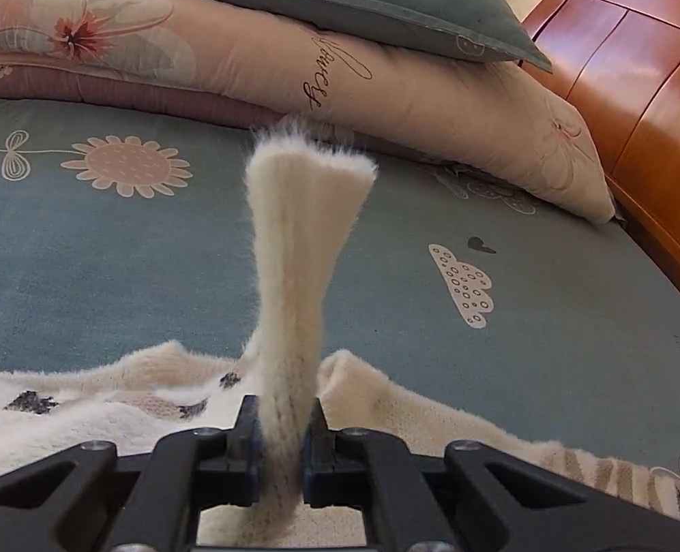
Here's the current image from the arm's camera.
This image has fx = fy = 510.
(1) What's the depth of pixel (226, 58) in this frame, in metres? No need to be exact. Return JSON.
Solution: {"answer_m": 0.60}
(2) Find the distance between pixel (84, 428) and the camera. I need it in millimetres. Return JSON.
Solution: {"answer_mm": 250}
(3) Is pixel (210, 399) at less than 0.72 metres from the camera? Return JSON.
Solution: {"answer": true}
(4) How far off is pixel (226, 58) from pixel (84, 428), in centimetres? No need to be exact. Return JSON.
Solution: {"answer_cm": 51}
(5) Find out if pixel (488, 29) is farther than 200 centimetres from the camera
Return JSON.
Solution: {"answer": false}
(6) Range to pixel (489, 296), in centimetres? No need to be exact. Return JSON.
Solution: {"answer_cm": 53}
